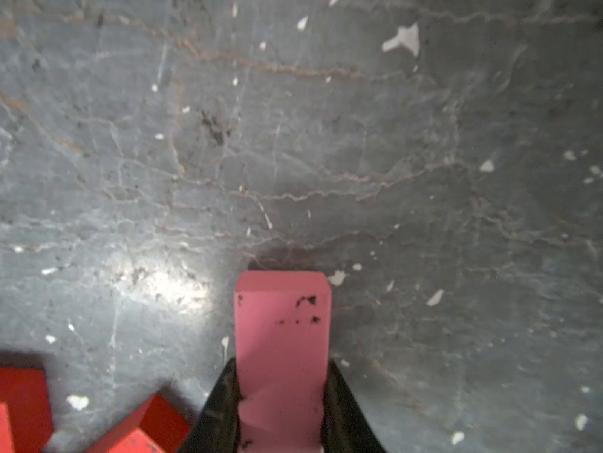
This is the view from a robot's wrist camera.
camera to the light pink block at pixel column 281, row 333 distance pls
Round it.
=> 8 cm
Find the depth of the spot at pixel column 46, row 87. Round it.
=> 7 cm
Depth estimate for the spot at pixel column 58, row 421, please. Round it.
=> 10 cm
